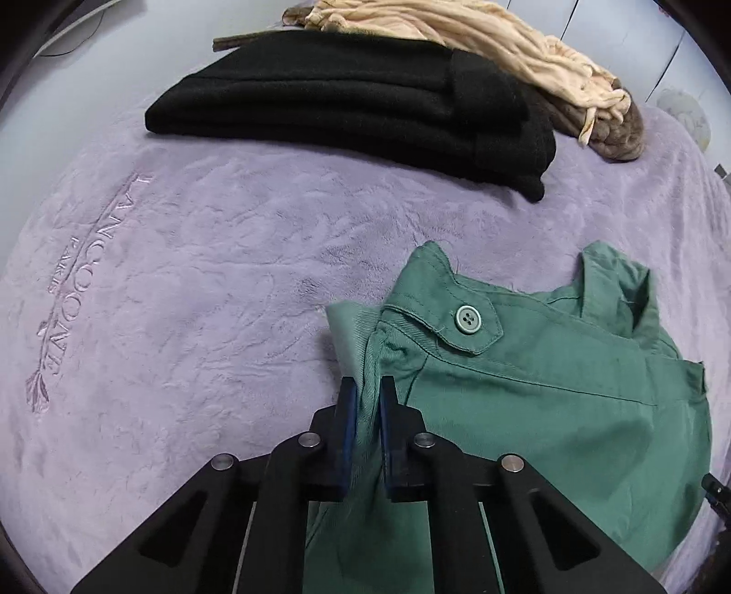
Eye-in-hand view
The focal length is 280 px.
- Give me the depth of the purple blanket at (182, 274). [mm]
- ~165 millimetres
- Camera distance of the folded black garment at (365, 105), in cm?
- ~19.1 centimetres
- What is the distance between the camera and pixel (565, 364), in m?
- ~0.146 metres
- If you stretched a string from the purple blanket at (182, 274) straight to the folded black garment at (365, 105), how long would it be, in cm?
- ~19.5 centimetres
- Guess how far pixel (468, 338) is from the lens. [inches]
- ~5.6 inches
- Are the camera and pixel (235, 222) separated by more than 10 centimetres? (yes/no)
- Yes
